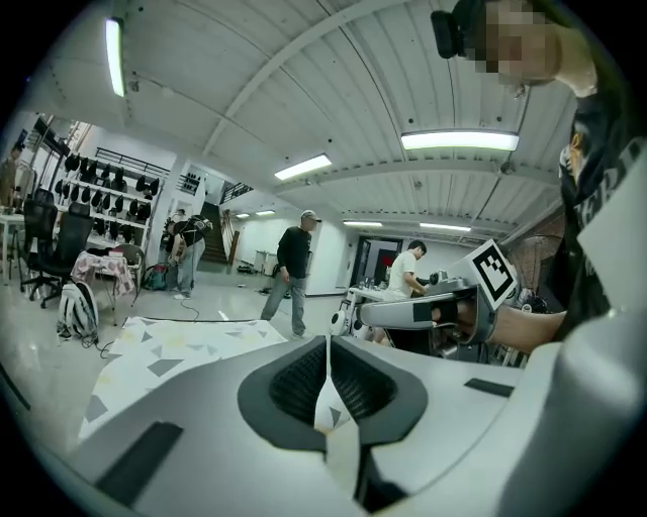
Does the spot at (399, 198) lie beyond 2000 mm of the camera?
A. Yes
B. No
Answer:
A. Yes
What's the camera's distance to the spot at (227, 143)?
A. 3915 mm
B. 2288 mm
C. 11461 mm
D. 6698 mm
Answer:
B. 2288 mm
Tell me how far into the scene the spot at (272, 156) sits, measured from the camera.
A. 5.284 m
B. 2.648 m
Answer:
B. 2.648 m
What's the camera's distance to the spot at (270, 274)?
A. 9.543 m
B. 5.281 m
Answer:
B. 5.281 m
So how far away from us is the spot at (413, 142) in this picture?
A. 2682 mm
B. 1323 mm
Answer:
B. 1323 mm
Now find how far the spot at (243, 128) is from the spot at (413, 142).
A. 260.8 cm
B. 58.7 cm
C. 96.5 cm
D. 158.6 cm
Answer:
A. 260.8 cm
